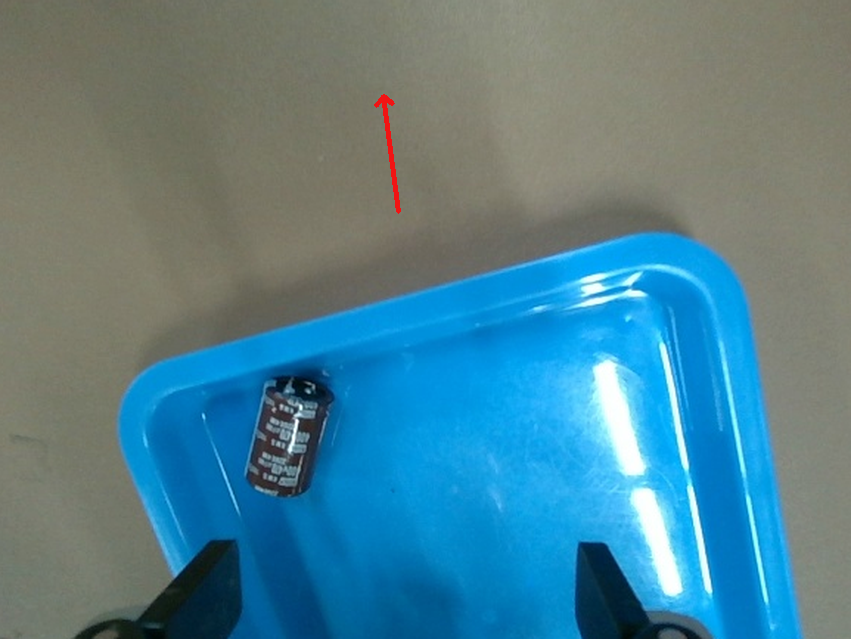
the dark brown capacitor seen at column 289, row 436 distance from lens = 23.8 cm
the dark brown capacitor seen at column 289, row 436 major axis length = 5.1 cm
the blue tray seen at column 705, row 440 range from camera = 24.0 cm
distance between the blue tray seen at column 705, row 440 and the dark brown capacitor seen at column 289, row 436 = 17.4 cm
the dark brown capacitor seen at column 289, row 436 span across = 2.7 cm
